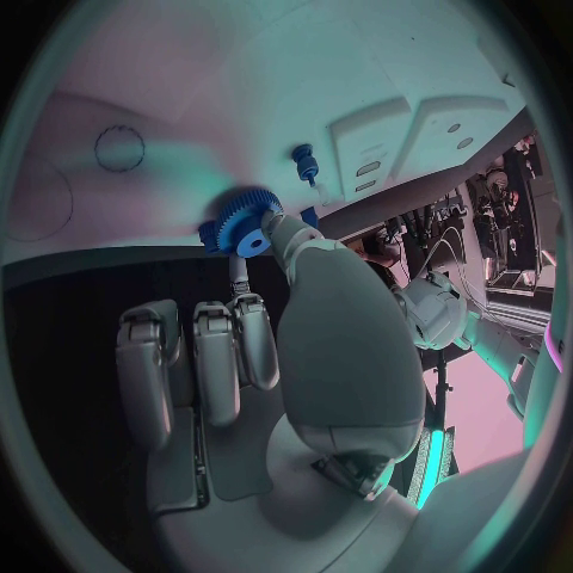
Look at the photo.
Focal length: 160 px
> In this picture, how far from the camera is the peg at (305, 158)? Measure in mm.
90
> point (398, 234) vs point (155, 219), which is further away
point (398, 234)
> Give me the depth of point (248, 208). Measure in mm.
112
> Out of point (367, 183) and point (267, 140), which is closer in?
point (267, 140)
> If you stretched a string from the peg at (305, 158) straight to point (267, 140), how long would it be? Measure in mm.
27
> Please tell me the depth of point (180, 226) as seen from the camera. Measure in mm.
120
